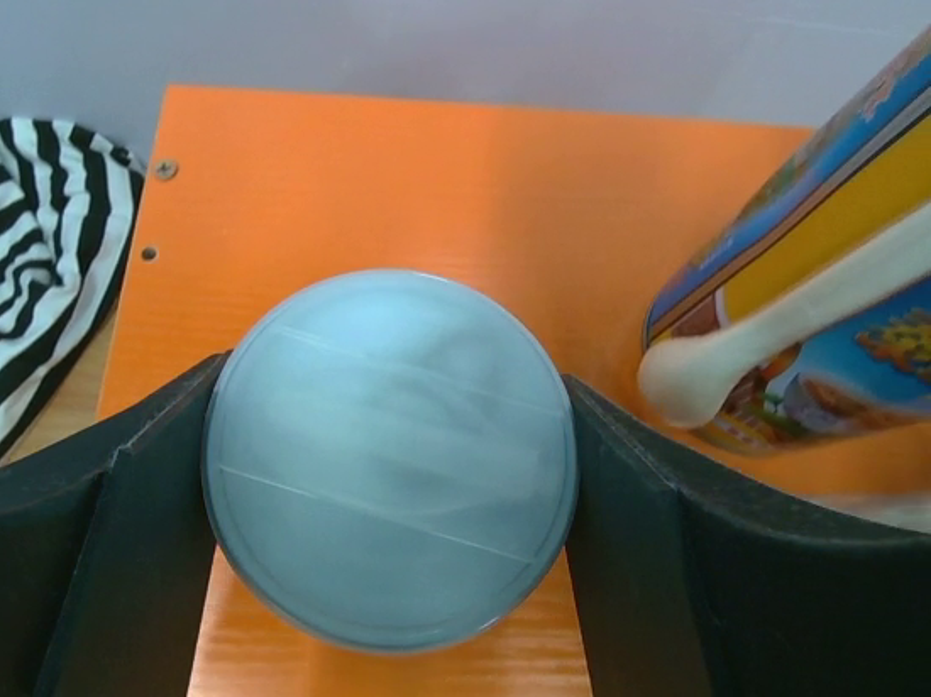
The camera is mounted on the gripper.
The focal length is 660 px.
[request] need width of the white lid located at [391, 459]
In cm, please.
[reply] 6.4
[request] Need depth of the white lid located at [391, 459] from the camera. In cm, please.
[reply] 11.3
